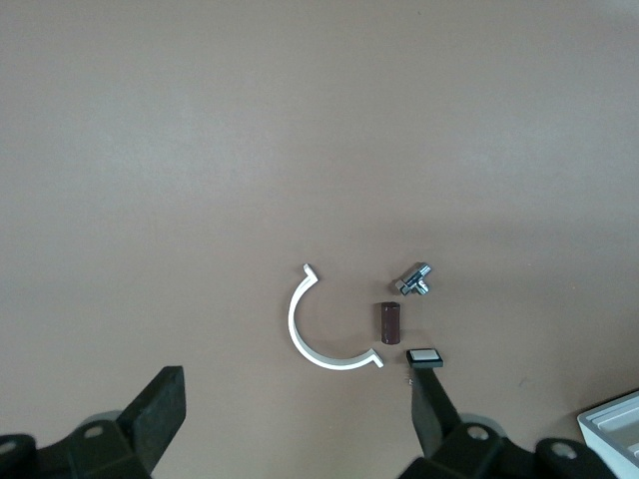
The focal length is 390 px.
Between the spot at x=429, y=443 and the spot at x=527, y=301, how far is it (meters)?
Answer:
0.572
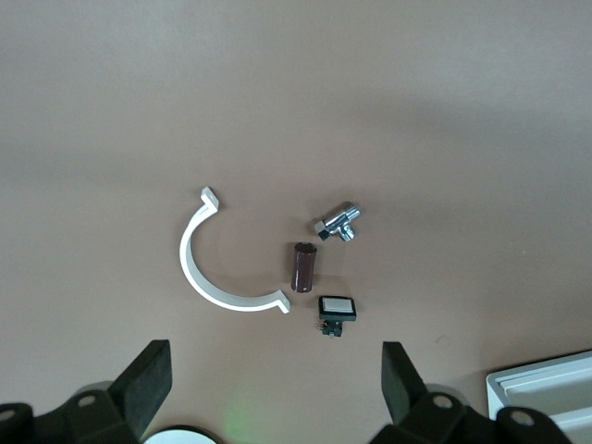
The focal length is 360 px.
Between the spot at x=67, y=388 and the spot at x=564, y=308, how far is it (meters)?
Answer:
0.785
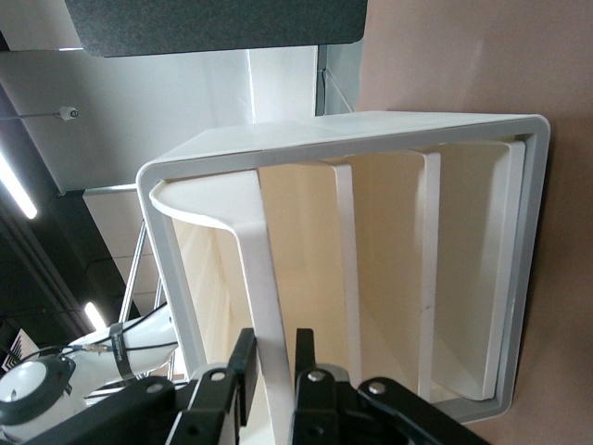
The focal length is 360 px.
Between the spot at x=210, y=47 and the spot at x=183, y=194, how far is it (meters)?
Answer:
2.679
